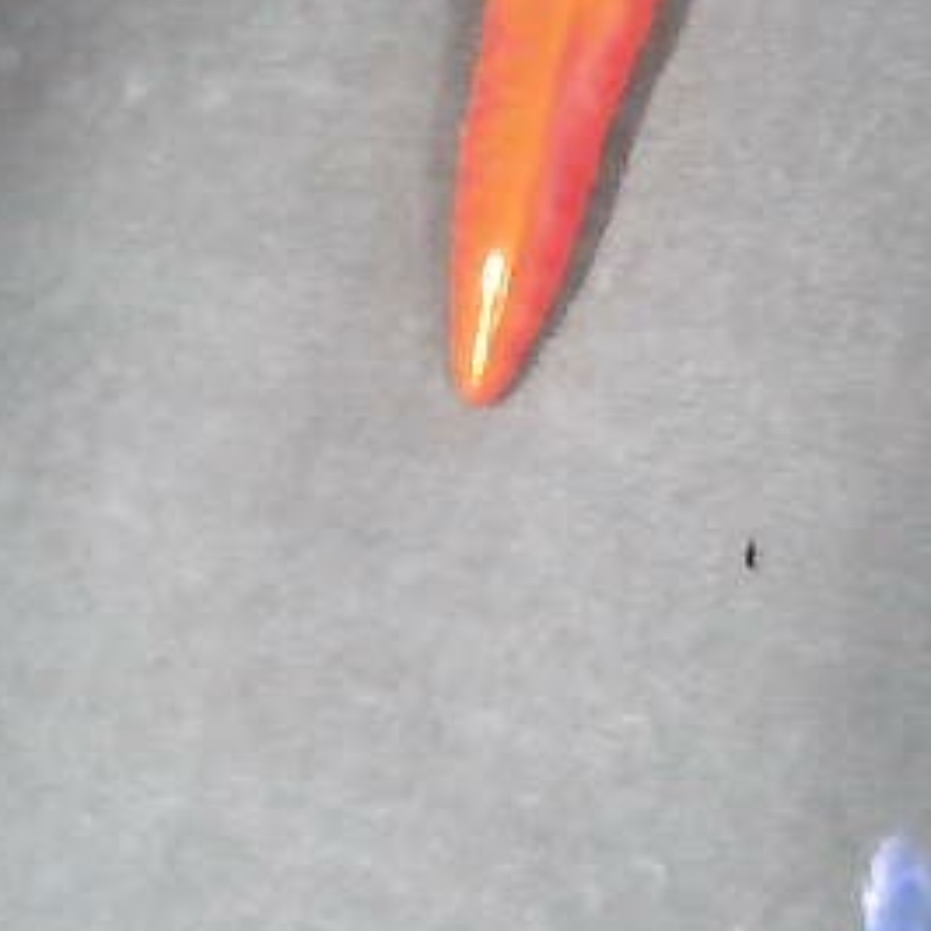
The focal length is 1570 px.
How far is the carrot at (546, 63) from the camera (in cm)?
34.7
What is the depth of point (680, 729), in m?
0.324
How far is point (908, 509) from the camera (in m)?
0.322
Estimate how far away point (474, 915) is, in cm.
32.6
